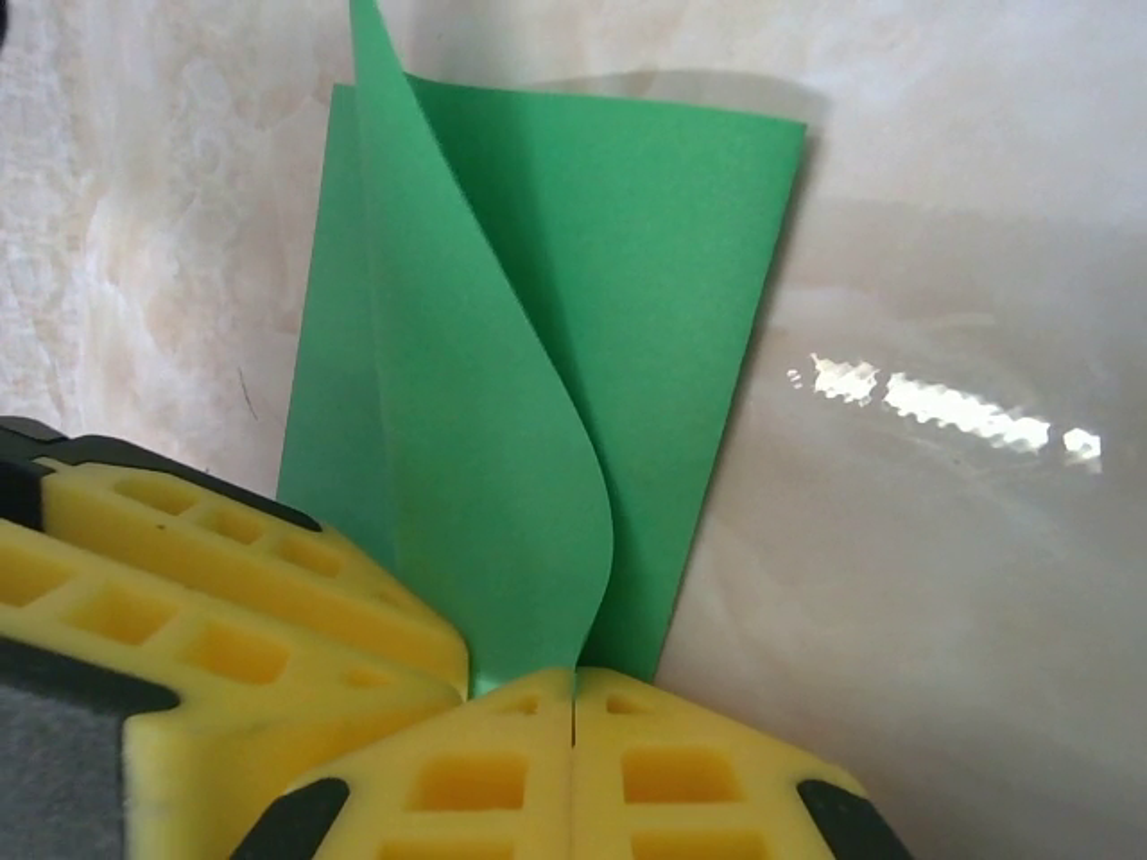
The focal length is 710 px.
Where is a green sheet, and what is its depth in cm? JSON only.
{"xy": [540, 267], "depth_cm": 9.4}
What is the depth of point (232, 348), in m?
0.162
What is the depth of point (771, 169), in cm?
7.2
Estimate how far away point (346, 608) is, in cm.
9.3
